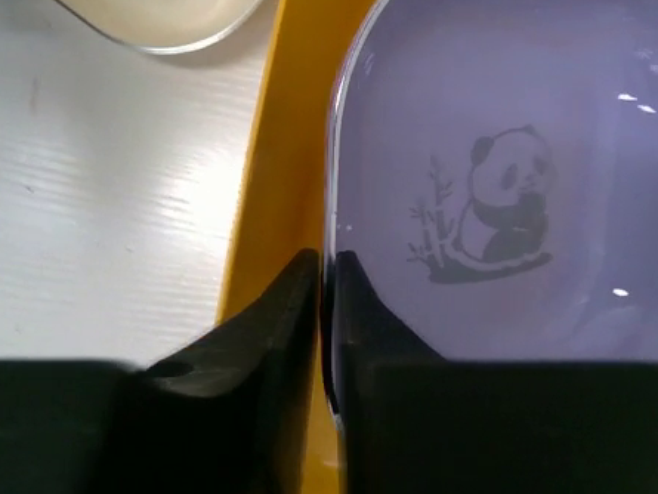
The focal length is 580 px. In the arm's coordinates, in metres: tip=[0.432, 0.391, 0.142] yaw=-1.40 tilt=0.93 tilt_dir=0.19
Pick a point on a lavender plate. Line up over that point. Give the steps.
Lavender plate: pixel (543, 135)
Where the gripper would land: (347, 245)
Gap right in the image ≈ 0.070 m
Gap up in the image ≈ 0.041 m
Image right, in the arm's axes = (cos(yaw), sin(yaw)) = (cos(-1.40), sin(-1.40)) = (0.170, -0.985)
Image up, in the arm's axes = (-sin(yaw), cos(yaw)) = (0.985, 0.170)
Move = gap right × image right + gap up × image up = 0.070 × (0.170, -0.985) + 0.041 × (0.985, 0.170) = (0.052, -0.062) m
Goal = tip + move = (0.432, 0.391) + (0.052, -0.062) = (0.484, 0.329) m
Length of the move = √(0.052² + (-0.062)²) = 0.081 m
Lined up before the move (within 0.02 m)? 0.081 ≥ 0.02, so no
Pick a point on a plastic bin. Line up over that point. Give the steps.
Plastic bin: pixel (306, 76)
Where the gripper would land: (347, 245)
Gap right in the image ≈ -0.008 m
Gap up in the image ≈ 0.057 m
Image right, in the arm's axes = (cos(yaw), sin(yaw)) = (cos(-1.40), sin(-1.40)) = (0.170, -0.985)
Image up, in the arm's axes = (-sin(yaw), cos(yaw)) = (0.985, 0.170)
Move = gap right × image right + gap up × image up = -0.008 × (0.170, -0.985) + 0.057 × (0.985, 0.170) = (0.055, 0.018) m
Goal = tip + move = (0.432, 0.391) + (0.055, 0.018) = (0.487, 0.409) m
Length of the move = √(0.055² + 0.018²) = 0.058 m
Lined up before the move (within 0.02 m)? 0.058 ≥ 0.02, so no
